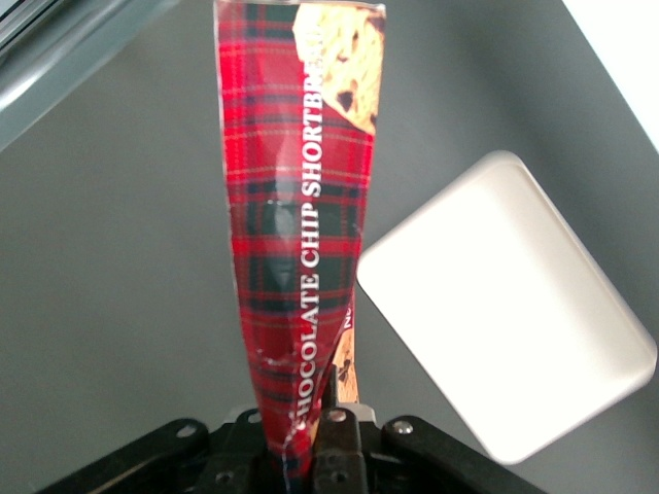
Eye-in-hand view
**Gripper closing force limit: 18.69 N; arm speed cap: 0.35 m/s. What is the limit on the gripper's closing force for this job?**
18.69 N

**distance camera pixel (453, 75)
Report lengths in mm.**
515 millimetres

**Which one's further back, the red cookie box @ (299, 206) or the spot @ (124, 256)?**
the spot @ (124, 256)

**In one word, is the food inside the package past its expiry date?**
Unknown

**Taking 300 millimetres as the threshold, is the tray @ (505, 309) beyond it from the camera?**
yes

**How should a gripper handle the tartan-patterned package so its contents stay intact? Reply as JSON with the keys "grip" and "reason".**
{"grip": "gentle", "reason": "the biscuits inside could break if squeezed hard"}

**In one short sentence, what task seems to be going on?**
A gripper seems to be picking up or moving a package of shortbread.

